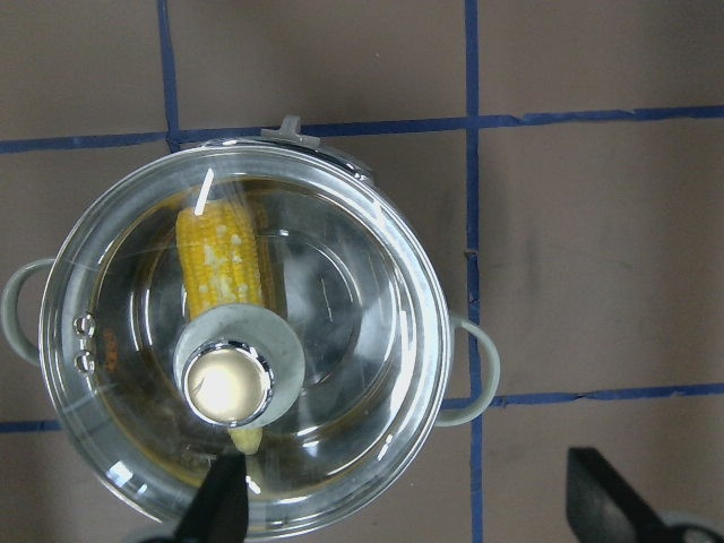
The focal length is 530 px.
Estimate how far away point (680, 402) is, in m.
0.46
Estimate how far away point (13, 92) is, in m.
0.42
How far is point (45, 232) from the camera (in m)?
0.43
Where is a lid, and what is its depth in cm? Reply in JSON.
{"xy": [339, 328], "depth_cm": 40.2}
